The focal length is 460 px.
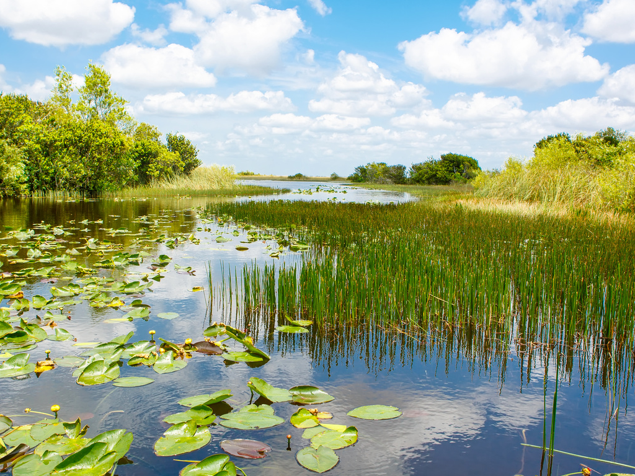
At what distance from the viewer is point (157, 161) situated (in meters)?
26.5

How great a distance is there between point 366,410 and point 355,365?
0.67 metres

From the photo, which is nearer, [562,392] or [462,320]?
[562,392]

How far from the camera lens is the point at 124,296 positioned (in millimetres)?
4480

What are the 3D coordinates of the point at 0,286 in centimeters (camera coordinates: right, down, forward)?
(-307, 47, 429)

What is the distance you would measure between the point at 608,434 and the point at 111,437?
236 cm

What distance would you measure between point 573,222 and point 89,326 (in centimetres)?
860

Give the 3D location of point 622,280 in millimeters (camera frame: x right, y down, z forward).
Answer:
(2705, 378, 4189)

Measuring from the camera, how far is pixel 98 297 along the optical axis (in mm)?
4285

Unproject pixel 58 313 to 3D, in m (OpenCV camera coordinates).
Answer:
(-2.26, 0.66, 3.89)

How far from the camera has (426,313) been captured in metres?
3.83

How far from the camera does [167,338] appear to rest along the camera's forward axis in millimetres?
3442

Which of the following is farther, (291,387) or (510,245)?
(510,245)

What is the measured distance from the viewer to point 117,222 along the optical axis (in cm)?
1079

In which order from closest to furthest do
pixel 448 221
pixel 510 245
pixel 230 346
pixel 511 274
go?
pixel 230 346
pixel 511 274
pixel 510 245
pixel 448 221

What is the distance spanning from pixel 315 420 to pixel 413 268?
2.41 meters

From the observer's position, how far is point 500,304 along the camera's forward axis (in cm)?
381

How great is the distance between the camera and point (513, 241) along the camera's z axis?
22.2 ft

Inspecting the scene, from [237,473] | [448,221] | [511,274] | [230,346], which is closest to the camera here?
[237,473]

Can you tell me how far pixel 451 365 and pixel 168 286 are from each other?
10.5 ft

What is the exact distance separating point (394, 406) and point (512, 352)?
1252 millimetres

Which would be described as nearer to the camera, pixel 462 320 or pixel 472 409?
pixel 472 409

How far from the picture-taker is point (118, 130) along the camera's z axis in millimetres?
27831
